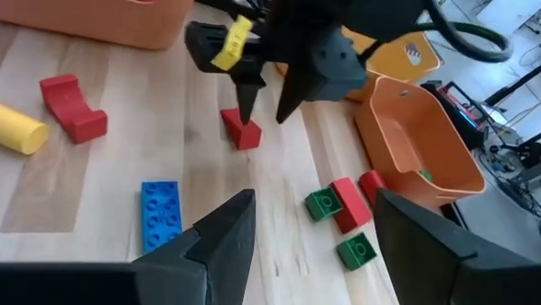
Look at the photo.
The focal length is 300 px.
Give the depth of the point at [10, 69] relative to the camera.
31.0 cm
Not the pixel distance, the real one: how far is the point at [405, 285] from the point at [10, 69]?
39.6 cm
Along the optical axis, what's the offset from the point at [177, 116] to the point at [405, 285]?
-28.2 cm
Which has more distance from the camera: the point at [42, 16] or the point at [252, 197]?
the point at [42, 16]
